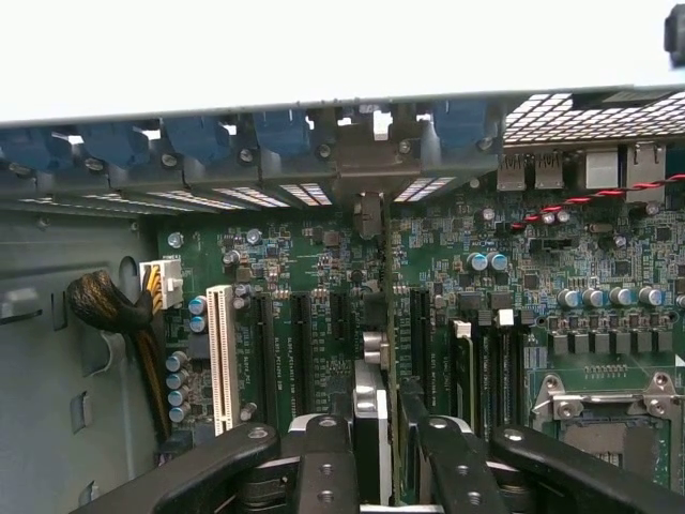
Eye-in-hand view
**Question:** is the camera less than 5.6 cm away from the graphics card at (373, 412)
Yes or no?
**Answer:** no

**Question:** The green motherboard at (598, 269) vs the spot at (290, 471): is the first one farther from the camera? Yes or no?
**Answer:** yes

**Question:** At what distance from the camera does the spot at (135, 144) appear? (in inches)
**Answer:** Its depth is about 3.9 in.

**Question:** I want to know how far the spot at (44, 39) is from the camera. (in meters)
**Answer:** Depth: 0.067 m.

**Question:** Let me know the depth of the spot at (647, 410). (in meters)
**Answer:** It's 0.214 m away.

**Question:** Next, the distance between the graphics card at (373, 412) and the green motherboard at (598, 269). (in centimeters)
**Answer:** They're about 15.6 cm apart.

